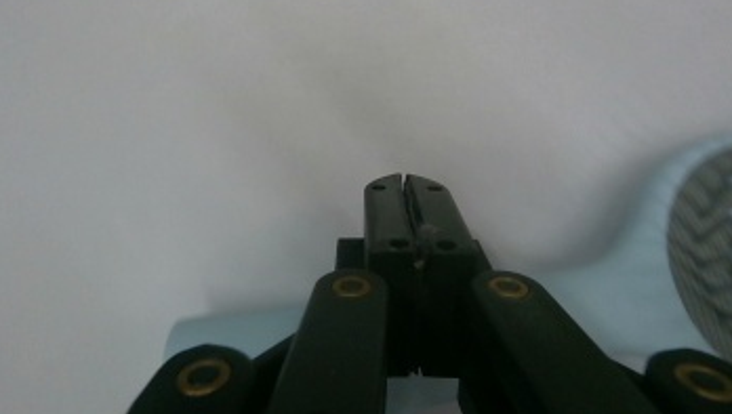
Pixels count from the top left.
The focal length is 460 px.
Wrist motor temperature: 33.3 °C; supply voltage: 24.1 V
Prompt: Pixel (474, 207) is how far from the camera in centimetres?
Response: 12.9 centimeters

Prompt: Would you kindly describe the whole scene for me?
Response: A black gripper with brass-coloured rings at its joints reaches into view from the bottom, with its jaws close together. Behind it, a pale blue object with a long handle and a rounded head lies on a plain, light surface. The head has a grey, zigzag-textured area and is cut off by the right edge of the photo.

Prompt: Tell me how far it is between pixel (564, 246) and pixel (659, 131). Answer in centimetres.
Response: 5.0 centimeters

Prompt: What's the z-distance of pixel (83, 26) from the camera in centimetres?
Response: 14.5 centimeters

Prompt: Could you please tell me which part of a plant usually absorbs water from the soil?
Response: The roots

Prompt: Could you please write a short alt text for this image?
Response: A black robotic gripper in front of a pale blue, long-handled object on a light surface.

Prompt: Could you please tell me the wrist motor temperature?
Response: The wrist motor temperature is 33.3 °C.

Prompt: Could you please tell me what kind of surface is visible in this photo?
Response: A plain, whitish-grey surface

